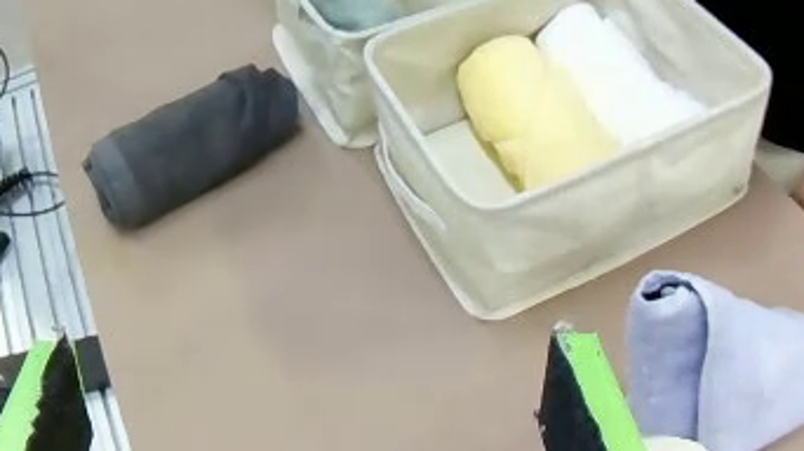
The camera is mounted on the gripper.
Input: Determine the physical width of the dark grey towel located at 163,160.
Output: Looks like 8.4 cm.
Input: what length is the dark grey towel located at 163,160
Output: I'd put the dark grey towel located at 163,160 at 21.0 cm.
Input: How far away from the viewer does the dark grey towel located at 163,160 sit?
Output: About 74.9 cm from the camera.
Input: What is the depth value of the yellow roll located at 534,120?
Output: 70.4 cm, roughly.
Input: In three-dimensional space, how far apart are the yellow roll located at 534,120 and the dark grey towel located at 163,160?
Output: 32.6 cm or so.
